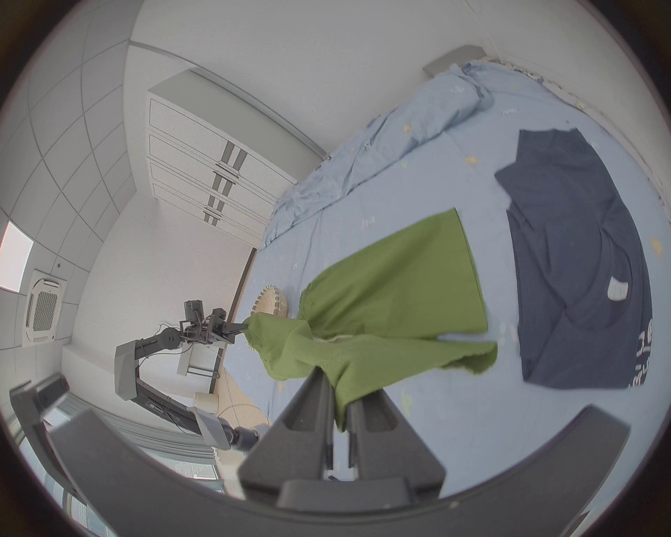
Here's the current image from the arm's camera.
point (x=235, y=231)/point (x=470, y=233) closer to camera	point (x=470, y=233)
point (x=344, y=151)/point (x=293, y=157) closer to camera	point (x=344, y=151)
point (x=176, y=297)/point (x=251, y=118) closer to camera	point (x=251, y=118)
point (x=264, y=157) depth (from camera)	1.21 m
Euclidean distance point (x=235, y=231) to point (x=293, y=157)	1.40 m
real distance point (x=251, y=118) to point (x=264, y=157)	0.44 m
